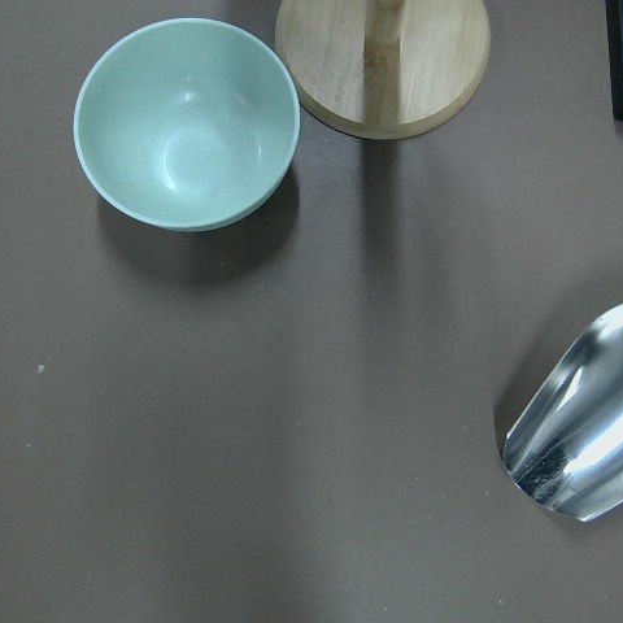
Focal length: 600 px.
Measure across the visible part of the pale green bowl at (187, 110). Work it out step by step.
Physical size ≈ 13.3 cm
Edge pixels: (74, 124), (299, 124)
Apparent size = 299 − 74 = 225 px
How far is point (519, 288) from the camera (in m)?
0.397
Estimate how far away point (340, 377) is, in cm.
38.7
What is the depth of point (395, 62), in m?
0.412
